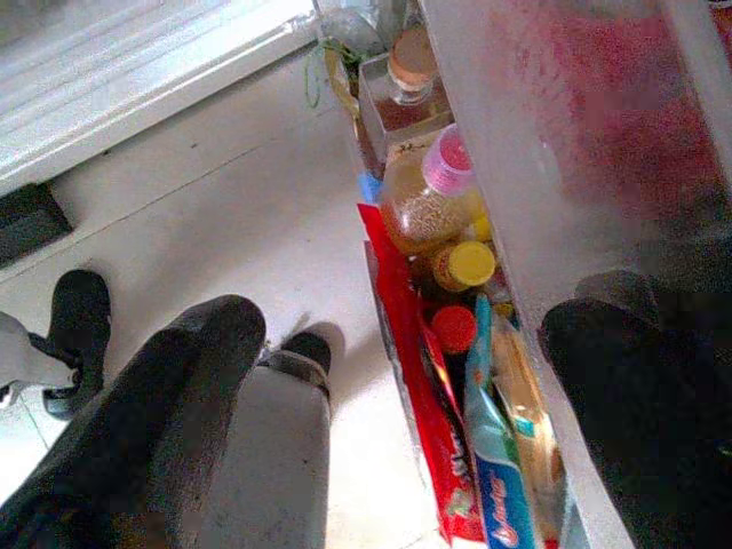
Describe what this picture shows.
A view from above shows dark gripper fingers around the edge of a clear plastic bin packed with jars and colourful food packets, with a pale floor below.
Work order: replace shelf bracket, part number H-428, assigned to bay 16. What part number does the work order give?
Part number H-428
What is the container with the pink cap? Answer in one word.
Jar
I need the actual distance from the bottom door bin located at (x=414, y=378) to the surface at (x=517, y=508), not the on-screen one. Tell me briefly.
My estimate is 11.5 centimeters.
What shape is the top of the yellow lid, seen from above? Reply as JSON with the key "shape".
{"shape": "round"}
